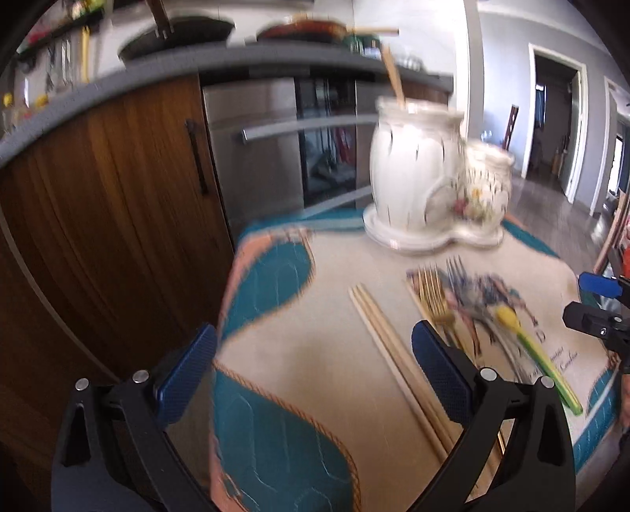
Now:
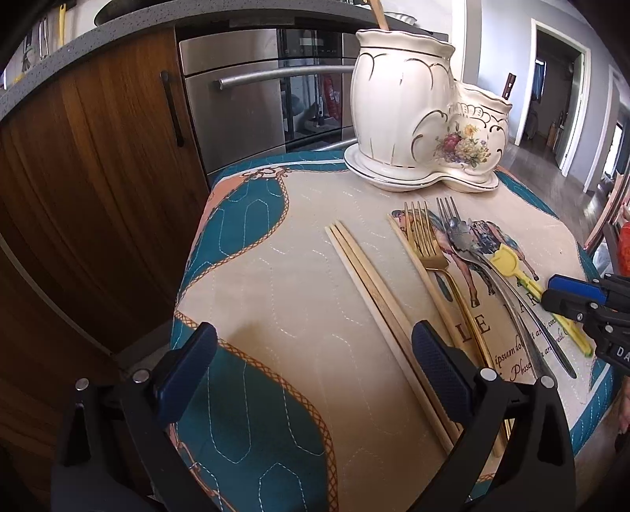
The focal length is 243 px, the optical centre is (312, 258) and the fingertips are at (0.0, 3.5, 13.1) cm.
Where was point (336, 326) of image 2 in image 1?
[360, 378]
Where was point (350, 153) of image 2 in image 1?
[368, 216]
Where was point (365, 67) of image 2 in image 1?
[385, 142]
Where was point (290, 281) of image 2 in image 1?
[320, 340]
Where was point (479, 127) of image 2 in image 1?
[485, 189]
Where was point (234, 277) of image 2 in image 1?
[270, 335]
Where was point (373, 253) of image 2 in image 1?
[390, 313]
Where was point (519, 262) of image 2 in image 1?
[519, 311]
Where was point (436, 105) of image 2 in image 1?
[447, 174]
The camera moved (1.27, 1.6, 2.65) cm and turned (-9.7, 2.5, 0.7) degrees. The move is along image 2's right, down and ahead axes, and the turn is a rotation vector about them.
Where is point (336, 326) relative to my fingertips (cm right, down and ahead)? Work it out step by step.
Match in image 1: (360, 378)
Lens distortion: too large to triangulate
Estimated depth ≈ 13.2 cm
Right of the camera = (x - centre x) · depth / focal length = (336 - 312) · 13.2 / 243 = 1.3 cm
Down from the camera = (y - centre y) · depth / focal length = (326 - 258) · 13.2 / 243 = 3.7 cm
Offset = (right, down, depth) - fingertips = (1.3, 3.7, 13.2) - (0.0, 3.5, 13.1) = (1.3, 0.2, 0.1) cm
Would closing now pinch that exact spot? yes
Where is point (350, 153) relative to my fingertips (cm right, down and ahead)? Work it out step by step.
Match in image 1: (368, 216)
Lens distortion: too large to triangulate
Estimated depth ≈ 23.3 cm
Right of the camera ≈ 4.0 cm
Down from the camera ≈ -10.9 cm
Offset = (right, down, depth) - fingertips = (4.0, -10.9, 23.3) - (0.0, 3.5, 13.1) = (4.0, -14.4, 10.2) cm
Would closing now pinch that exact spot? no
